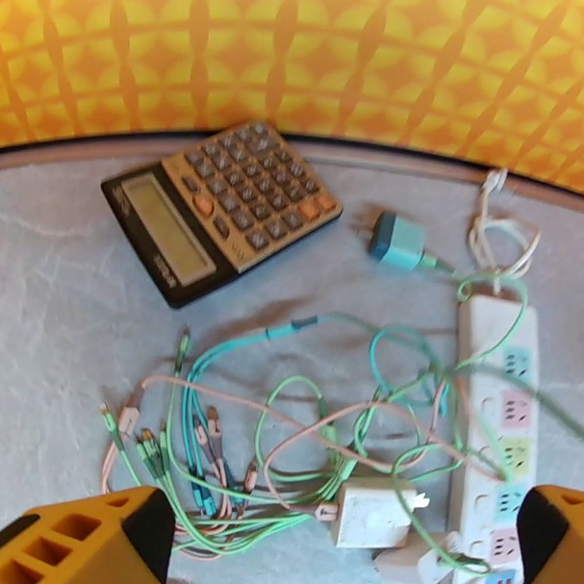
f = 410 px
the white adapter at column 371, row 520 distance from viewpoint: 276 mm
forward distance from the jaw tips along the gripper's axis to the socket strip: 127 mm
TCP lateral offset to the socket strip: right: 120 mm
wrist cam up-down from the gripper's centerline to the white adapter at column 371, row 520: down: 184 mm
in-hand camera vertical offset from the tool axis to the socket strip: down: 198 mm
